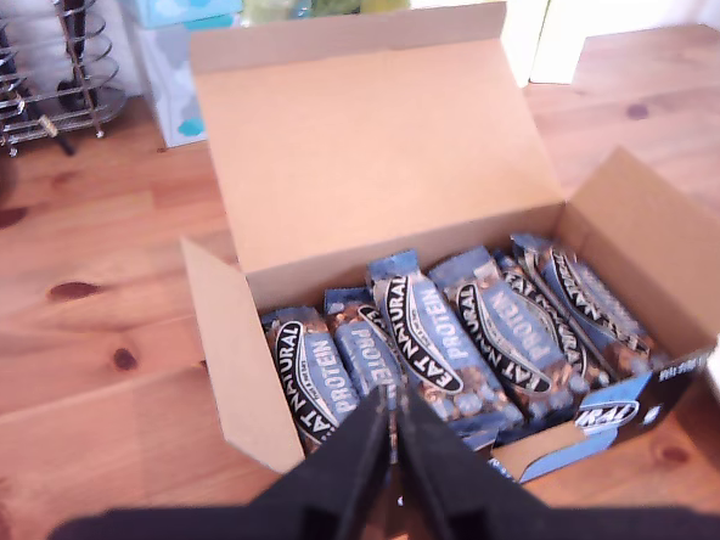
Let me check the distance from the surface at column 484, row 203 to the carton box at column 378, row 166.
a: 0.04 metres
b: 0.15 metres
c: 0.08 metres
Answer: c: 0.08 metres
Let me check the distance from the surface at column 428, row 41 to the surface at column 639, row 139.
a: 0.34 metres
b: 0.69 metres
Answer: a: 0.34 metres
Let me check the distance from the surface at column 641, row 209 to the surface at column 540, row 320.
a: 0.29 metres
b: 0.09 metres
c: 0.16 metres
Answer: b: 0.09 metres
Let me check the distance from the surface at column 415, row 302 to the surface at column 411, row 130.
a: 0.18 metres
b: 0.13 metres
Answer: b: 0.13 metres
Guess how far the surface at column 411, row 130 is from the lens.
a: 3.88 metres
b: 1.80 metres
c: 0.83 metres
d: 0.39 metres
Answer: d: 0.39 metres
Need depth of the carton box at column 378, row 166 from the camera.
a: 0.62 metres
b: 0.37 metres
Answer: b: 0.37 metres
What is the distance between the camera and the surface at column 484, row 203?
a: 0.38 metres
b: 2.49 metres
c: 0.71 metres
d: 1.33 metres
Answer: a: 0.38 metres
